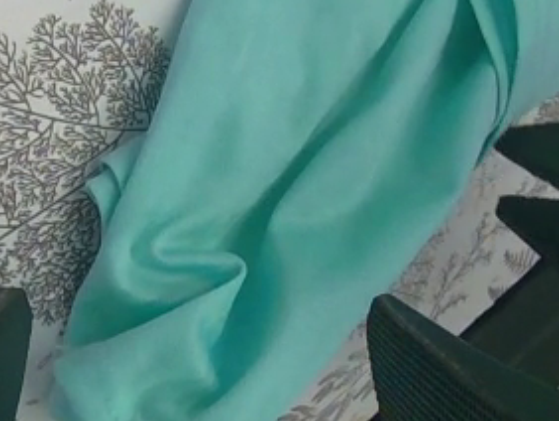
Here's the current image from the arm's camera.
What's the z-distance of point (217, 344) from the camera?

9.1 in.

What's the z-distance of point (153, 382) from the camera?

8.4 in.

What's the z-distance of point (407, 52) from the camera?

10.1 in.

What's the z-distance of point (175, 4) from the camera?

8.7 in.

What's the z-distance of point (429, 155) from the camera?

10.3 in.

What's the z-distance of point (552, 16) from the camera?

11.9 in.

